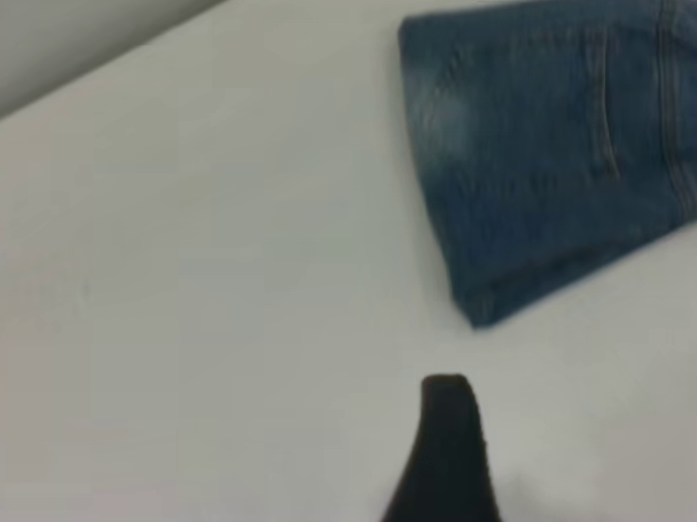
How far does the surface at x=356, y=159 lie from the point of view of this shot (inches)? 22.5 in
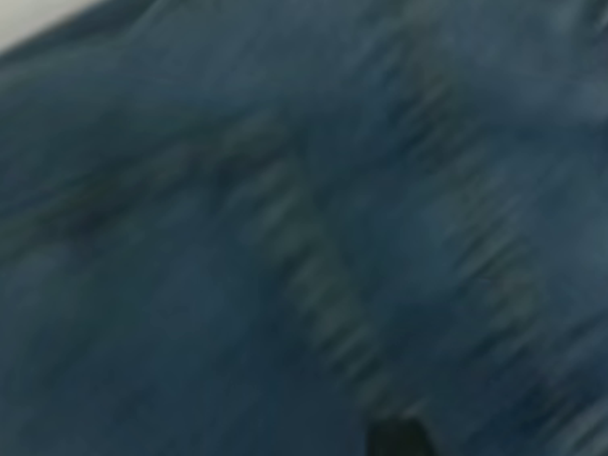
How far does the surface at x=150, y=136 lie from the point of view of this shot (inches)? 10.3 in
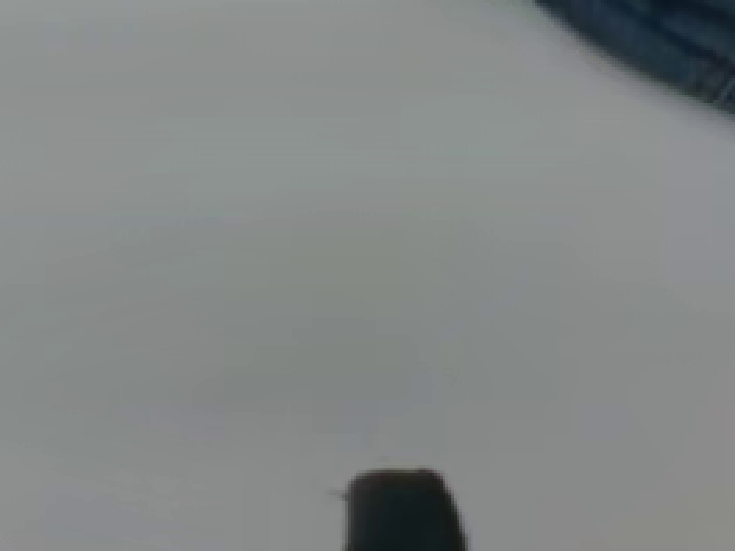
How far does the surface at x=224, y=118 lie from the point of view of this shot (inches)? 18.1 in
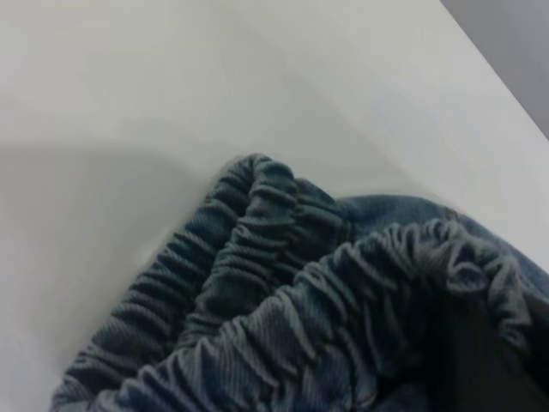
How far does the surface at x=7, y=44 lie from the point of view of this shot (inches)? 6.0 in
